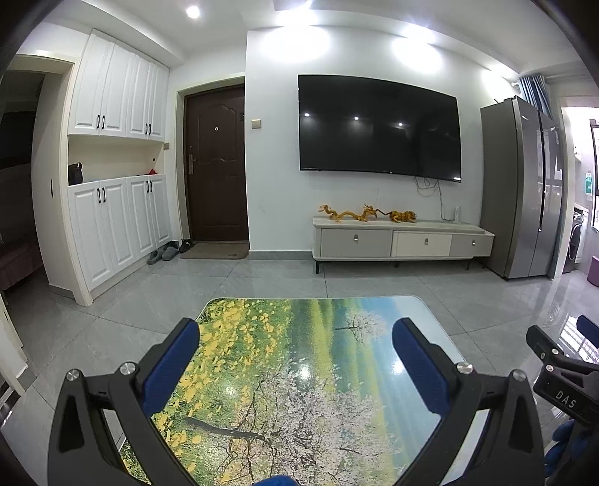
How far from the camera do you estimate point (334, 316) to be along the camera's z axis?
1.720 ft

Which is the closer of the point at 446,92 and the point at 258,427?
the point at 258,427

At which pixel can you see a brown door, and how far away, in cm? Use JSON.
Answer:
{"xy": [217, 165], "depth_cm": 251.2}

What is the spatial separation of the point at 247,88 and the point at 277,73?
1.022 feet

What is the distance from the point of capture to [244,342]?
17.45 inches

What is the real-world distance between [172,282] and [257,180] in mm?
1155

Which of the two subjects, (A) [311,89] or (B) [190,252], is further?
(B) [190,252]

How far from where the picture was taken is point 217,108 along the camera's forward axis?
2281 mm

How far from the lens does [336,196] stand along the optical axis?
1944 mm

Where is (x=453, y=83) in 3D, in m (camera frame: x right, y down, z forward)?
(1.612, -1.730, 1.452)

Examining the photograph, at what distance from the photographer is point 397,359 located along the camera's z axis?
373mm

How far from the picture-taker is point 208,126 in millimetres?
2362

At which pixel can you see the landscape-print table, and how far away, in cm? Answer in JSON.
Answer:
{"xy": [300, 355], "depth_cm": 40.5}

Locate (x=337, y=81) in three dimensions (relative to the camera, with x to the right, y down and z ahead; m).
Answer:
(0.348, -1.454, 1.544)

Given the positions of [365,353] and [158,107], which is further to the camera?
[158,107]

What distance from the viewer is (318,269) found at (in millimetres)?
1934

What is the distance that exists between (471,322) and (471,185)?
1525mm

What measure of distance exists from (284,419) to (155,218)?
261.4 centimetres

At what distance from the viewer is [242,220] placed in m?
2.687
